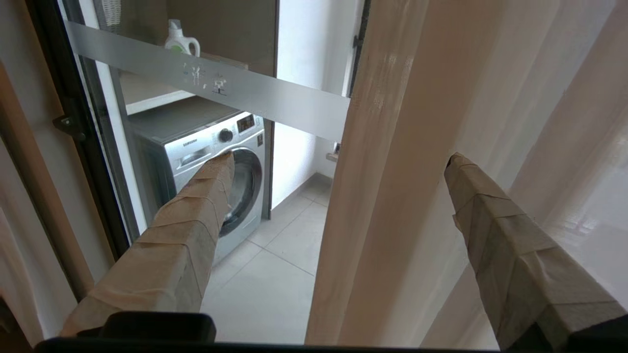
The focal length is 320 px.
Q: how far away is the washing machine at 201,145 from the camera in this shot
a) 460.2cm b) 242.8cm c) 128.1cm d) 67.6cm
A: c
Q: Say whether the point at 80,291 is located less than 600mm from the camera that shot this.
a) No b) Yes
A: a
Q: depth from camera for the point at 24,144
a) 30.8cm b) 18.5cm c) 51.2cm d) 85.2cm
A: d
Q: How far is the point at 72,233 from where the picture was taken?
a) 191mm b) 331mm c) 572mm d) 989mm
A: d
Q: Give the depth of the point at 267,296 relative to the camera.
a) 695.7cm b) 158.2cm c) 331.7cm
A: b
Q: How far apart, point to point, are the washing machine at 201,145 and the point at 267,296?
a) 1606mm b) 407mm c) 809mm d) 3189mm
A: c
